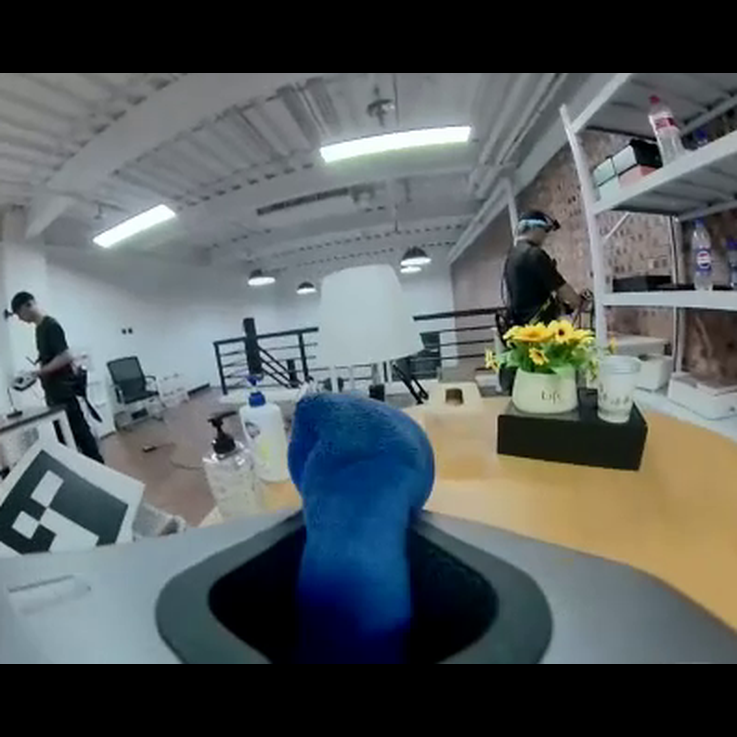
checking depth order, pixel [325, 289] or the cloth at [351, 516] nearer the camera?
The nearer one is the cloth at [351, 516].

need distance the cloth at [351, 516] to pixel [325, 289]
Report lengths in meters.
Around 0.47 metres.

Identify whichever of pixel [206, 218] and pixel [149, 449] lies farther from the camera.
That would be pixel [206, 218].

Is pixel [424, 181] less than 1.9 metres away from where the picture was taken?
No

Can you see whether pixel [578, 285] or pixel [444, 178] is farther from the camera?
Pixel [444, 178], it's more distant.

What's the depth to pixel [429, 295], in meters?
About 4.50 metres from the camera.

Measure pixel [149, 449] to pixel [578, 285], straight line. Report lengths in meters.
Around 4.31 metres.

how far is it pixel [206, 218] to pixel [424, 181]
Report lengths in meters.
2.93 metres or so.

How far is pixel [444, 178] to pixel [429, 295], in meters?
I get 1.83 metres.

